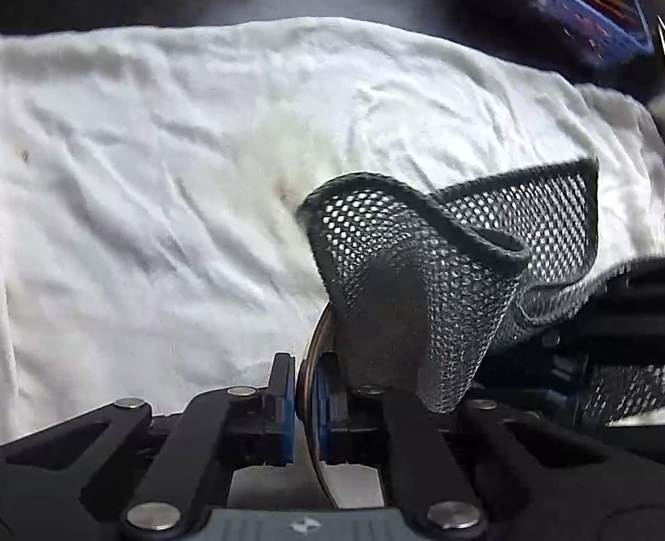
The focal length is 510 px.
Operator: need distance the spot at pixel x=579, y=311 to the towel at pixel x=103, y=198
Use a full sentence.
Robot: The direct distance between the spot at pixel x=579, y=311 and the towel at pixel x=103, y=198 works out to 0.188 meters.
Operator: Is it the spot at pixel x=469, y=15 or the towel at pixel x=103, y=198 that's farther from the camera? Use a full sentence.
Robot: Between the spot at pixel x=469, y=15 and the towel at pixel x=103, y=198, the object deeper in the scene is the spot at pixel x=469, y=15.
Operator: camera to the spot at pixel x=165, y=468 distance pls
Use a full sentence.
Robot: Along the camera's viewing axis, the spot at pixel x=165, y=468 is 0.071 meters out.
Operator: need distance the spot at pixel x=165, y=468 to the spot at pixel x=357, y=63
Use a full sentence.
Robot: The spot at pixel x=165, y=468 and the spot at pixel x=357, y=63 sit about 0.241 meters from each other.
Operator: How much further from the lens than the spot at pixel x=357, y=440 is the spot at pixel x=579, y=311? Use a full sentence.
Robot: Compared with the spot at pixel x=357, y=440, the spot at pixel x=579, y=311 is farther from the lens by 0.063 meters.
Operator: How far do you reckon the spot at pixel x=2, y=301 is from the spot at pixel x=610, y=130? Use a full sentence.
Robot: A straight line from the spot at pixel x=2, y=301 to the spot at pixel x=610, y=130 would be 0.384 meters long.
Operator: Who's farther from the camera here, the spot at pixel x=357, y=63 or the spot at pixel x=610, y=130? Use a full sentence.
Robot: Of the spot at pixel x=357, y=63 and the spot at pixel x=610, y=130, the one with the larger depth is the spot at pixel x=610, y=130.
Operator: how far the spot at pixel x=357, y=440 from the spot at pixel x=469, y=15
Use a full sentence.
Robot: Going straight from the spot at pixel x=357, y=440 to the spot at pixel x=469, y=15 covers 0.318 meters.
